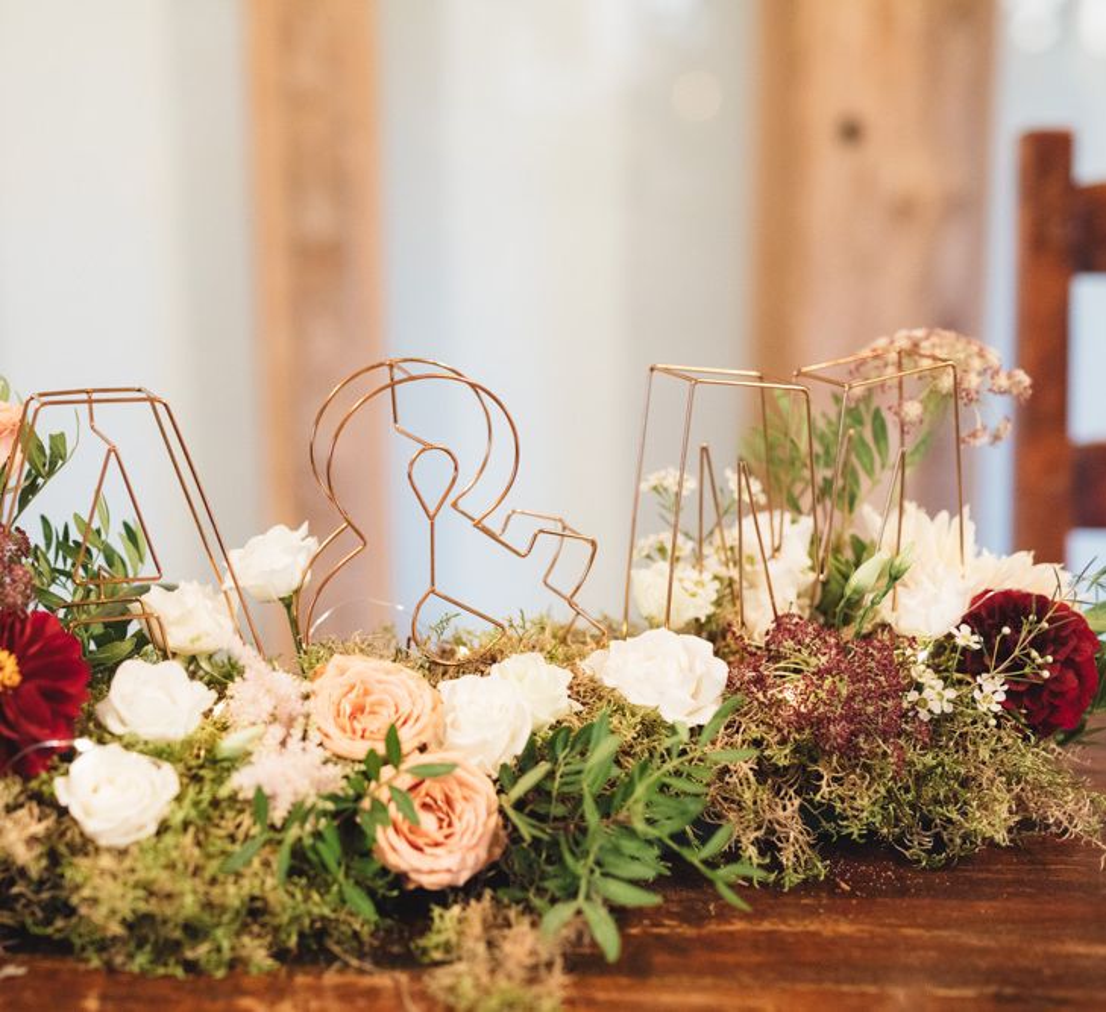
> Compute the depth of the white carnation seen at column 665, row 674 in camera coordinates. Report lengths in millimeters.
Around 757 mm.
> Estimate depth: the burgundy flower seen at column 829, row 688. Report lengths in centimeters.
Around 76.7 cm.
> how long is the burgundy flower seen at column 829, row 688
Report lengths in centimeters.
Around 9.5 cm.
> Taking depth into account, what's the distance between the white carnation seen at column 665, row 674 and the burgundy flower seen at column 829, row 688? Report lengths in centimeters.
Around 7.7 cm.
